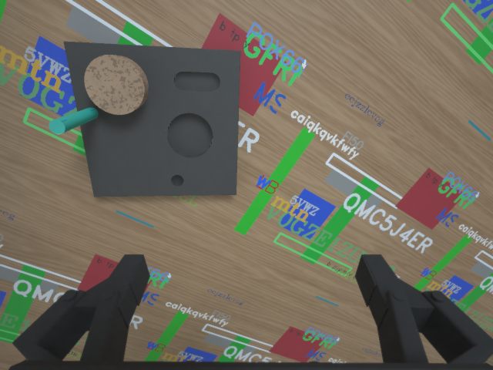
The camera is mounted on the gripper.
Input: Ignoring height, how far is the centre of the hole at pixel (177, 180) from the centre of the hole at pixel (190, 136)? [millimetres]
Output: 49 millimetres
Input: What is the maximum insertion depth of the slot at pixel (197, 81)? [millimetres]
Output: 4 millimetres
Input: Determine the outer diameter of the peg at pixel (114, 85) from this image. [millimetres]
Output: 47 millimetres
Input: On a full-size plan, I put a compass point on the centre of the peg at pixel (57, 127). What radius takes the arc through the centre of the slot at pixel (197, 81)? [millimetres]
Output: 100 millimetres
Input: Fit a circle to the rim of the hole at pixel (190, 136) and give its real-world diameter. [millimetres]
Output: 44 millimetres
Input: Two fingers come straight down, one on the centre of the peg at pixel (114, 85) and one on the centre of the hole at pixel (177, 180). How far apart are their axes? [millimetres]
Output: 102 millimetres
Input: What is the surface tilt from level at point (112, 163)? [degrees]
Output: 0 deg
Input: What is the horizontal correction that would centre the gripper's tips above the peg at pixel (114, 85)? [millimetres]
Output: 120 millimetres
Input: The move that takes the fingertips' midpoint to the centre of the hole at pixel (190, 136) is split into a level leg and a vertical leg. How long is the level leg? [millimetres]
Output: 47 millimetres
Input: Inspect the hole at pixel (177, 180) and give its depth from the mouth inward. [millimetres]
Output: 6 millimetres
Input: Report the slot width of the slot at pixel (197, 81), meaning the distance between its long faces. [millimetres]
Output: 16 millimetres
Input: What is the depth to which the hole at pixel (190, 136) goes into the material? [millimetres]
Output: 7 millimetres
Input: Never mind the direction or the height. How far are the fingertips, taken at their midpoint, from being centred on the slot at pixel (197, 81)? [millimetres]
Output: 81 millimetres
